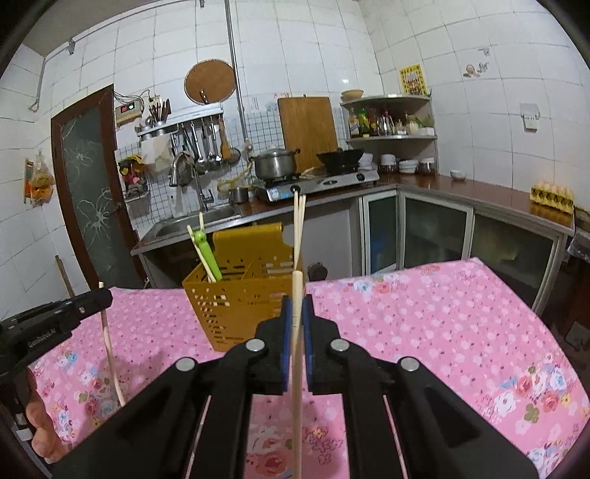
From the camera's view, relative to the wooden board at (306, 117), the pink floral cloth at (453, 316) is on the right.
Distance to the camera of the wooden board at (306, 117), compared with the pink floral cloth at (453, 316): farther.
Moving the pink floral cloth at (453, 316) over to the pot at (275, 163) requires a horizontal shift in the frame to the left.
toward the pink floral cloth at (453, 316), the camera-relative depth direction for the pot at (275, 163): closer
